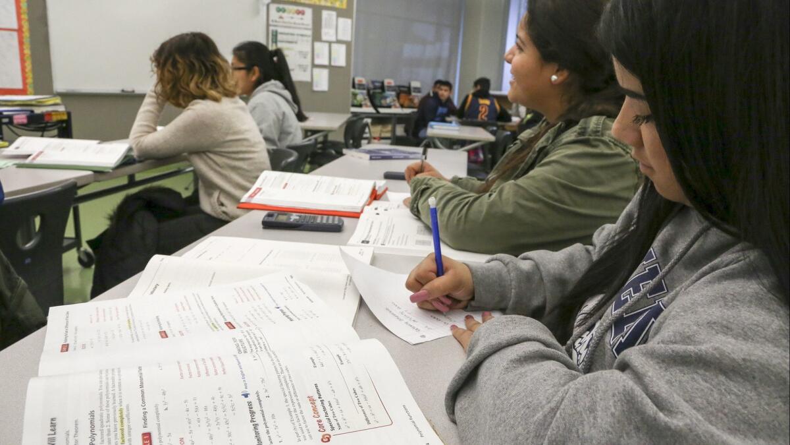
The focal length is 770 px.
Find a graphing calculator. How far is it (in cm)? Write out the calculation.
Position in the image: (301, 221)
Opposite edges: (261, 220), (342, 224)
Span in the image = √((342 − 261)² + (224 − 220)²) = 81 px
Real span ≈ 16.0 cm
Depth = focal length × real span ÷ span in the image = 770 × 16.0 ÷ 81 = 152.1 cm
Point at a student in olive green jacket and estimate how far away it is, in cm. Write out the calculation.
Position in the image: (544, 155)
Opposite edges: (490, 252), (599, 8)
Span in the image = √((599 − 490)² + (252 − 8)²) = 267 px
Real span ≈ 48.9 cm
Depth = focal length × real span ÷ span in the image = 770 × 48.9 ÷ 267 = 141.0 cm
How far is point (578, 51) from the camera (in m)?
1.425
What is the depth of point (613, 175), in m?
1.367
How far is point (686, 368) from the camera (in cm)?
73.0
